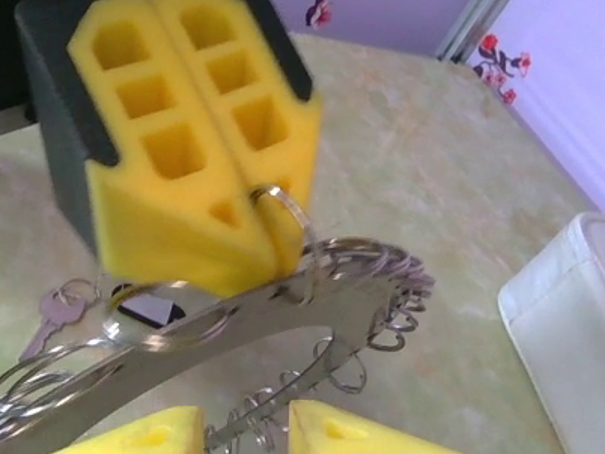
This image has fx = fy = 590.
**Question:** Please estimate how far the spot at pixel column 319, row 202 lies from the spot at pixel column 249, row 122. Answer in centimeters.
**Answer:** ~37.6 cm

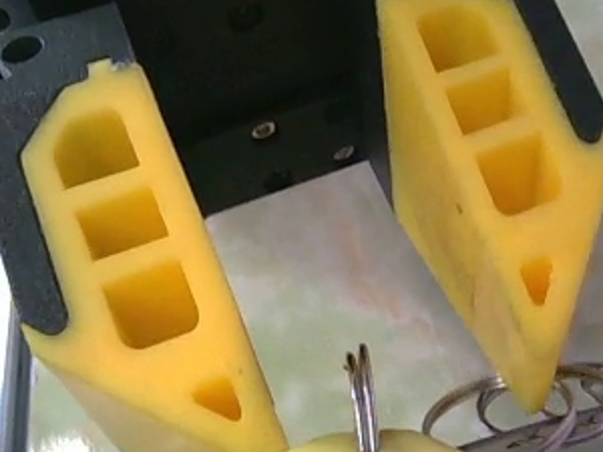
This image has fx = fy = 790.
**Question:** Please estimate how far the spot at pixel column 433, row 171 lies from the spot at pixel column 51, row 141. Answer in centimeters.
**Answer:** ~5.6 cm

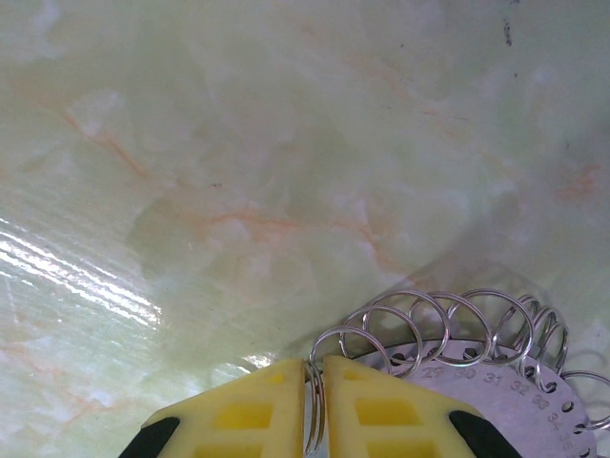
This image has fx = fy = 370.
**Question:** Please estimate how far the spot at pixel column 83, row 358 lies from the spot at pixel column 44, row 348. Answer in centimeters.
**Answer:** ~0.9 cm

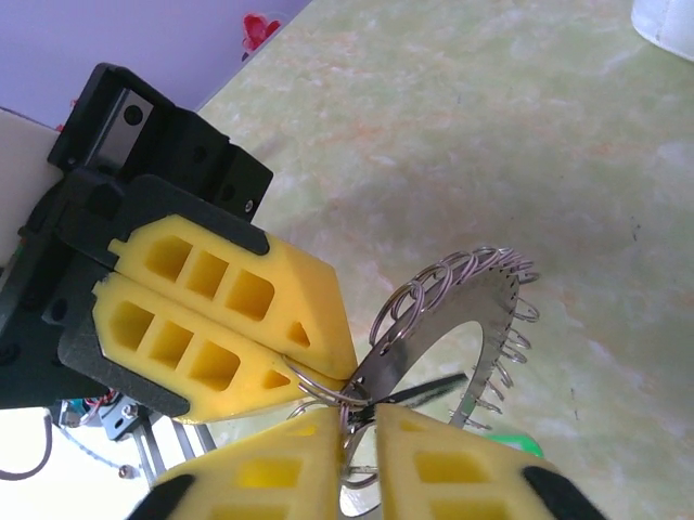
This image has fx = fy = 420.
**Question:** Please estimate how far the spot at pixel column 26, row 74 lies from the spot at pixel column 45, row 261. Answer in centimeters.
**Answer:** ~56.2 cm

